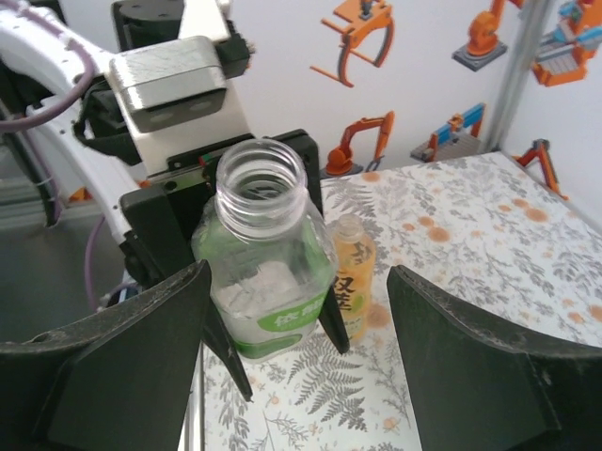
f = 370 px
gripper has to go right for the amber-yellow bottle located at 350,274?
Yes
Is the amber-yellow bottle located at 350,274 beyond where the jaws end up after a 20 cm advance along their pointing direction?
No
